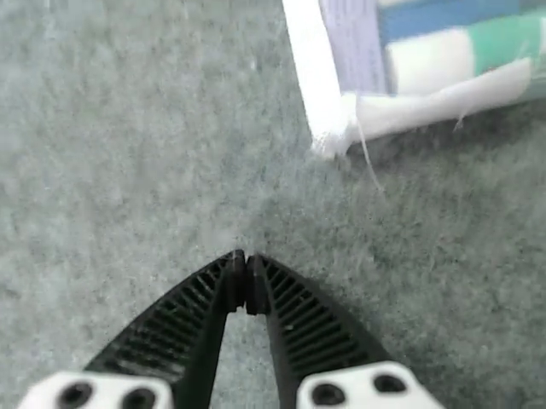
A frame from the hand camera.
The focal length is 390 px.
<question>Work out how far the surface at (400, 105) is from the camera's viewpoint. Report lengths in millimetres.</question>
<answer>Close to 113 mm.</answer>
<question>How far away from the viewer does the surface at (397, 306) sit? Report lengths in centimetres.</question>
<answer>About 12.8 cm from the camera.</answer>
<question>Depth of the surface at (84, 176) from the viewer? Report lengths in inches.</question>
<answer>Somewhere near 5.7 in.</answer>
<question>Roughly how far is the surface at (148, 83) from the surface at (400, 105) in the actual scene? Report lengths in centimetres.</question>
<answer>Somewhere around 8.9 cm.</answer>
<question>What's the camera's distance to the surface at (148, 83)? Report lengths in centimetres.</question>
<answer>It's roughly 14.3 cm from the lens.</answer>
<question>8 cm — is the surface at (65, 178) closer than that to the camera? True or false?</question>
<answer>False.</answer>
